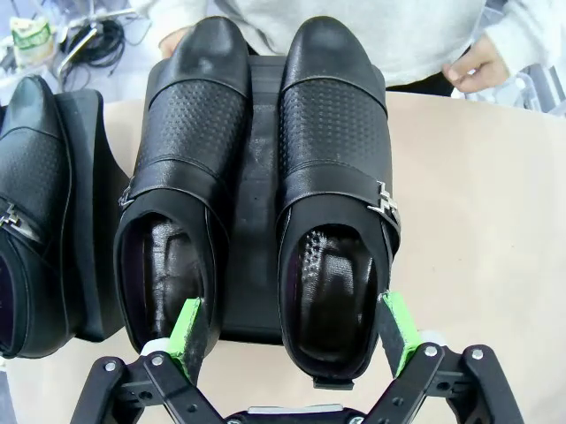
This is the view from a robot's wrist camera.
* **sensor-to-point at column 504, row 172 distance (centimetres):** 35
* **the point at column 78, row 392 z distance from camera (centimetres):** 31
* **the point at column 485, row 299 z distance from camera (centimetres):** 33
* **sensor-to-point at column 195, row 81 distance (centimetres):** 22
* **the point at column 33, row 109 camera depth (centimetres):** 23
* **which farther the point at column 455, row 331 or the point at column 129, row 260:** point at column 455, row 331
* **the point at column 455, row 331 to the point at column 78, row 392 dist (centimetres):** 48
